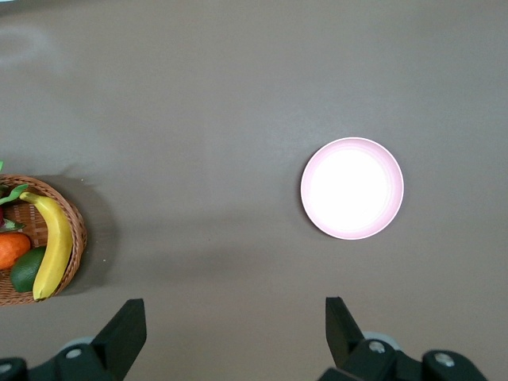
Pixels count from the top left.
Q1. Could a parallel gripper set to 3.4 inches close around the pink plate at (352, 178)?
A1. No

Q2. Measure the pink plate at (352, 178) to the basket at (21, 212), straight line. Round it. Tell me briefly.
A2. 26 inches

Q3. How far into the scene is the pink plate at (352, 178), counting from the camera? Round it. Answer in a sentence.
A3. The pink plate at (352, 178) sits about 24 inches away.

